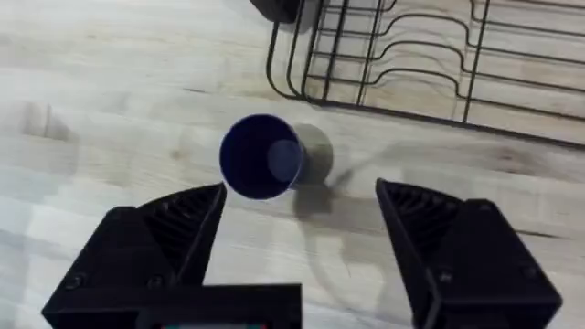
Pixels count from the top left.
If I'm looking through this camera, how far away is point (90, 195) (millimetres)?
442 mm
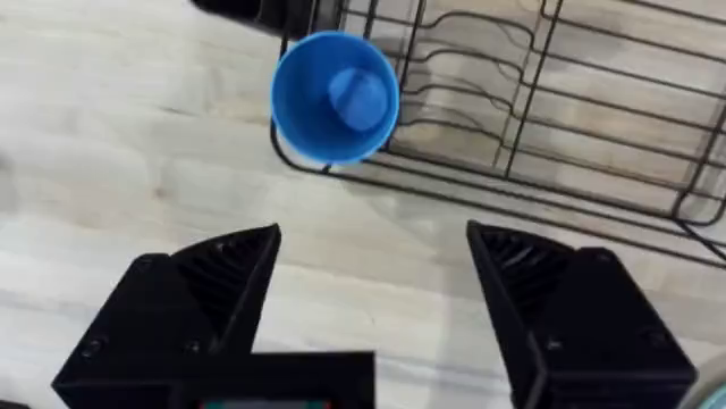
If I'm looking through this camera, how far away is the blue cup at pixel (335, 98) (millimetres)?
372 mm
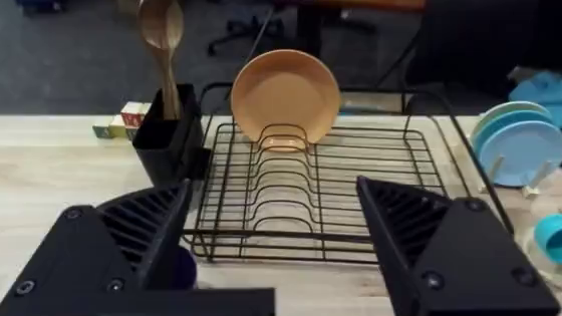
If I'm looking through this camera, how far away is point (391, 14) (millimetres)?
3137 mm
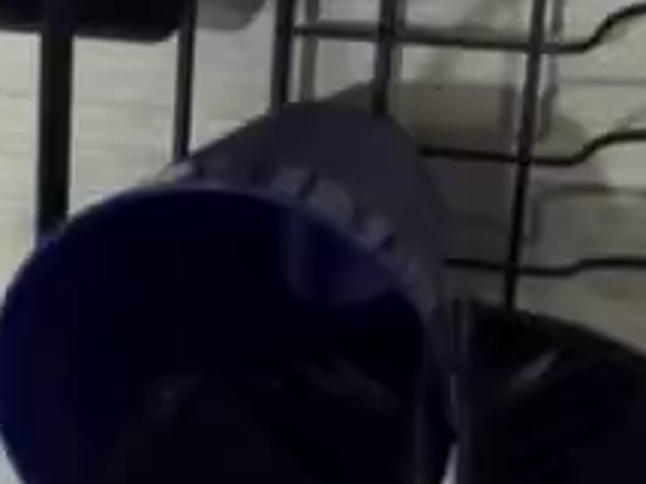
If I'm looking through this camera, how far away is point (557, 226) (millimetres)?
283 mm
